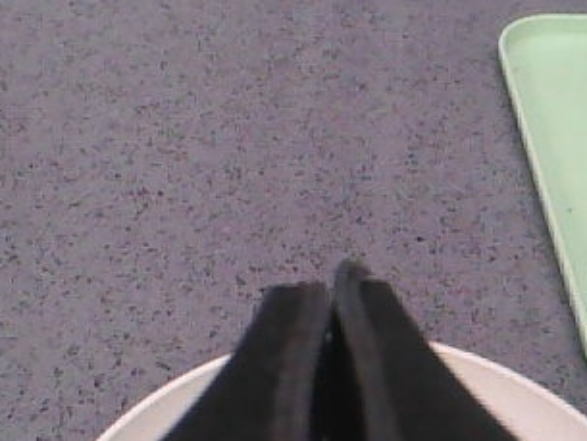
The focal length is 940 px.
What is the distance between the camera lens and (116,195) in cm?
42.6

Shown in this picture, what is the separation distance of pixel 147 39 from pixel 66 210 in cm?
13.8

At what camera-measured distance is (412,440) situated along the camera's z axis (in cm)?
8.2

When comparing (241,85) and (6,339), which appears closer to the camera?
(6,339)

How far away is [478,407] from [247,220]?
1.083 ft

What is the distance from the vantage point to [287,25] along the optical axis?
0.53 metres

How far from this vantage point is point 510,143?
455 millimetres

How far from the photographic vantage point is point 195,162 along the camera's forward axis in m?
0.44

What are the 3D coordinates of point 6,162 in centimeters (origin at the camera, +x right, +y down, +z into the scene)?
(-13.2, -2.7, 44.2)

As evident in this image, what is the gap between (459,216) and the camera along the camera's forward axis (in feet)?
1.37

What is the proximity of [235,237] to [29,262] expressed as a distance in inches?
3.34

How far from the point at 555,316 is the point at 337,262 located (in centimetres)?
9.0

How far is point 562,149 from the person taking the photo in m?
0.45

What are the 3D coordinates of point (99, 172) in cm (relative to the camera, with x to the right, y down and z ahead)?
(-8.9, -2.2, 43.8)

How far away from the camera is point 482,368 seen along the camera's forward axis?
32.0 centimetres

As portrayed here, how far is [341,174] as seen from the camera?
43.8 centimetres

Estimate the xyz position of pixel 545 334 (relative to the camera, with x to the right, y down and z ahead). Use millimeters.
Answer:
(98, 44, 370)

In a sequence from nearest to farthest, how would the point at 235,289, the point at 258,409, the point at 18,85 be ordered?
the point at 258,409 → the point at 235,289 → the point at 18,85

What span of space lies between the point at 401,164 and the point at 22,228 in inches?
6.77

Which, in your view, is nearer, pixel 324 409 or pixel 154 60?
pixel 324 409

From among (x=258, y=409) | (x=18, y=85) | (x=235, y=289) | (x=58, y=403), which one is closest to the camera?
(x=258, y=409)

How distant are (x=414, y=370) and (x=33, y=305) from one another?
307 millimetres

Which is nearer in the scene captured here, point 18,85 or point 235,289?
point 235,289
